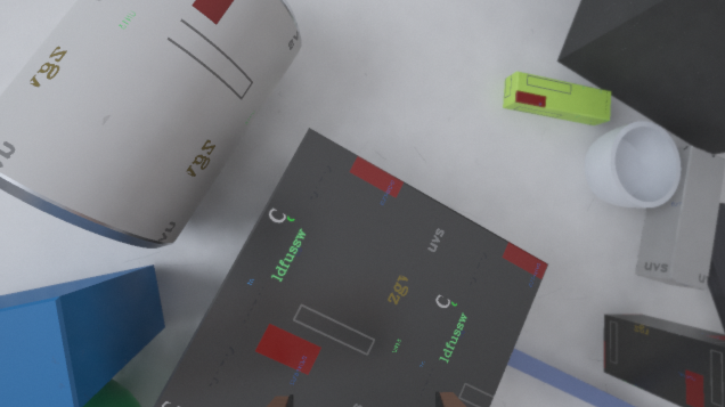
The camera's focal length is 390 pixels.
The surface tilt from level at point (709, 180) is 0°.
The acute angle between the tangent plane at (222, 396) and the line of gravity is 90°.
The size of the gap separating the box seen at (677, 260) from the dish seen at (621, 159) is 0.4 cm.
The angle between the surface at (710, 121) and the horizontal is 90°.
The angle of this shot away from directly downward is 13°.
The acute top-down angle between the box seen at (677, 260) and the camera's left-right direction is 74°.
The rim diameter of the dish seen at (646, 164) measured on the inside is 4.5 cm.
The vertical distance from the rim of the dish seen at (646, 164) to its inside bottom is 2.0 cm.
